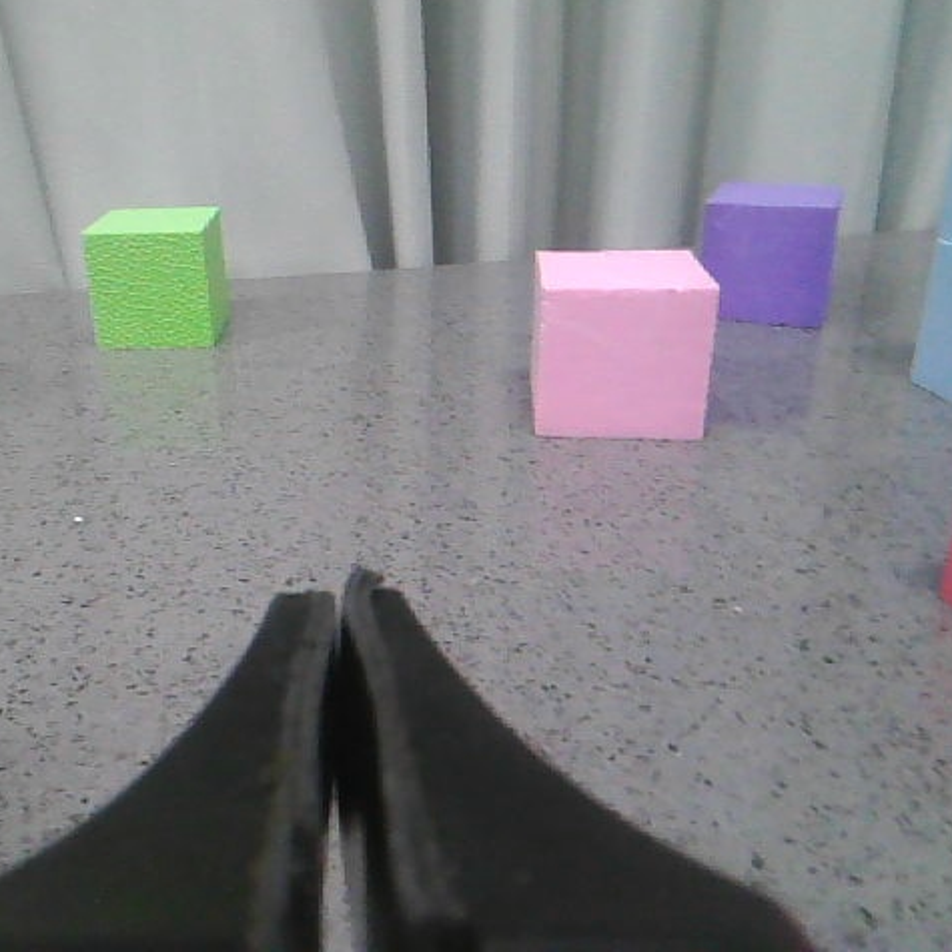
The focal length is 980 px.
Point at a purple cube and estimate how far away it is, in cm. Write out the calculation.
Location: (768, 245)
Opposite edges: (762, 321), (775, 185)
Apparent size = sqrt((775 - 762)**2 + (321 - 185)**2) = 137 px
Real size ~ 7.0 cm
Depth = focal length * real size / apparent size = 980 * 7.0 / 137 = 50.1 cm
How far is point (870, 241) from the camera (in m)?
0.651
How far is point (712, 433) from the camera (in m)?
0.381
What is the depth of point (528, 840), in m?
0.066
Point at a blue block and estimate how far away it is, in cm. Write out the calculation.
Location: (946, 339)
Opposite edges: (943, 241), (943, 397)
Apparent size = 397 - 241 = 156 px
Real size ~ 6.3 cm
Depth = focal length * real size / apparent size = 980 * 6.3 / 156 = 39.6 cm
